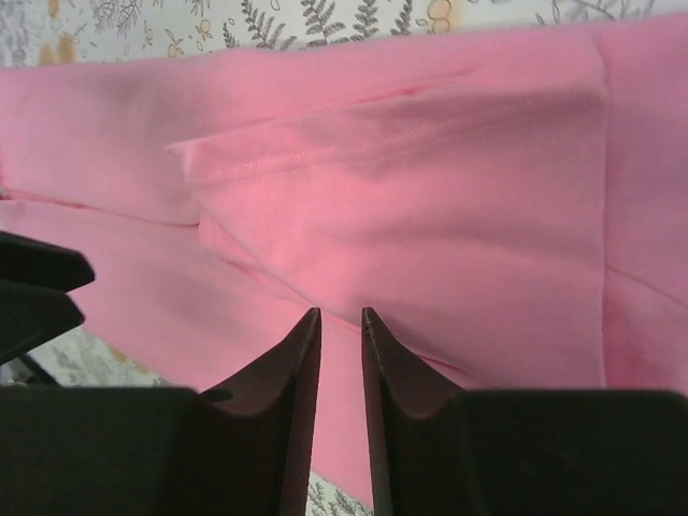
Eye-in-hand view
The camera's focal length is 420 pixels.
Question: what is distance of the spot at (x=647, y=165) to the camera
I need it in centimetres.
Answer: Its depth is about 11.9 centimetres.

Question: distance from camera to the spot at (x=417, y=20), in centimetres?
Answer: Close to 16.0 centimetres.

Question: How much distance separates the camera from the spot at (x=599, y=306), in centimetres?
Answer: About 12.9 centimetres from the camera.

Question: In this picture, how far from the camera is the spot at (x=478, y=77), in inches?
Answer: Somewhere near 5.0 inches.

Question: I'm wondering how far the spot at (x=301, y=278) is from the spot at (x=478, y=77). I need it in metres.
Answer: Straight line: 0.105 metres.

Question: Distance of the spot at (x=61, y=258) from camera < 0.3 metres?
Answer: Yes

